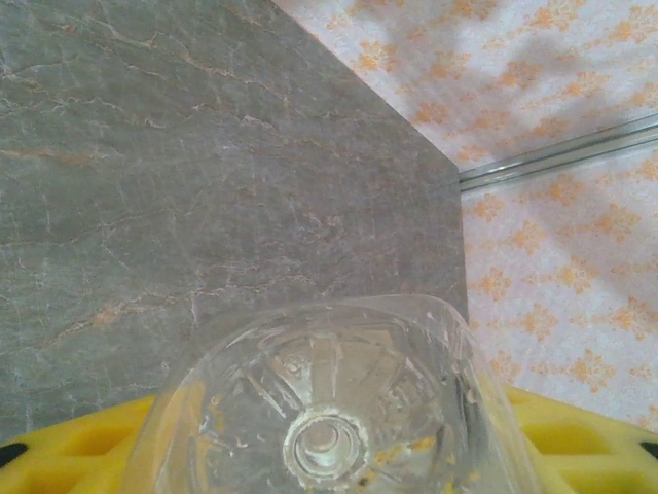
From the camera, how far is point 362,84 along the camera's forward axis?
21.04 inches

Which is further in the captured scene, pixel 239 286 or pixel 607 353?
pixel 607 353

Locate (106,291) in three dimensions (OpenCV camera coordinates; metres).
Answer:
(-0.136, 0.027, 0.252)

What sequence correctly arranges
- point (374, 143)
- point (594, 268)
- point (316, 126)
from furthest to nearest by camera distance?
point (594, 268) → point (374, 143) → point (316, 126)

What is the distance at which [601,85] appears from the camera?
0.532m

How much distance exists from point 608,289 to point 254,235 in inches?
20.84

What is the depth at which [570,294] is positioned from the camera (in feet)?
2.005

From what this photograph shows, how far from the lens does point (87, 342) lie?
24.0 cm

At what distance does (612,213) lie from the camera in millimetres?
602

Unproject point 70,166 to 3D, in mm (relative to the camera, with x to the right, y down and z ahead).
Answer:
(-157, -51, 248)

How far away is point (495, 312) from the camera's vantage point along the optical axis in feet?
2.237

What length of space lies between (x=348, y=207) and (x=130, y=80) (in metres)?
0.251

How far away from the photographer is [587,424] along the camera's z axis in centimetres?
6.7

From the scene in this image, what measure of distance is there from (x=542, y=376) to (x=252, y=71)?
0.583 meters

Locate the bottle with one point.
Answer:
(329, 422)

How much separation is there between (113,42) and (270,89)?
150 mm

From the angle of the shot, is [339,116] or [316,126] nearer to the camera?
[316,126]

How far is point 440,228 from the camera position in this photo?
25.11 inches
